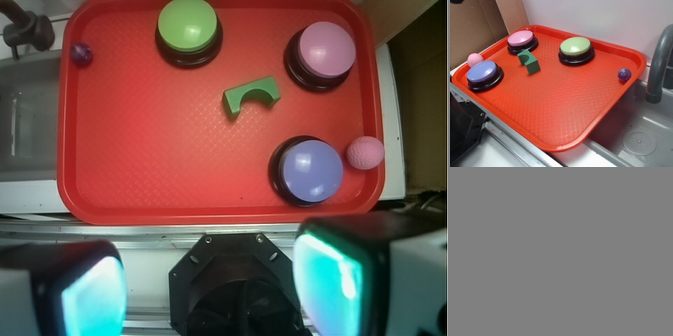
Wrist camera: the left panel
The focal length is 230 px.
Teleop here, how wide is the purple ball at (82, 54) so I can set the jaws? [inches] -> It's about 1.1 in across.
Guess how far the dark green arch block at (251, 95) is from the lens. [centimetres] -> 27.4 cm.
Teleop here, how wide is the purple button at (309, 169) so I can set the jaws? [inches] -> Close to 2.8 in.
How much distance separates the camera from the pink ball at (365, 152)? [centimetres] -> The depth is 26.2 cm.
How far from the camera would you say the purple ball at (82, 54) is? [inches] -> 10.9 in, roughly.
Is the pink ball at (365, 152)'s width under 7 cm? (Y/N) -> Y
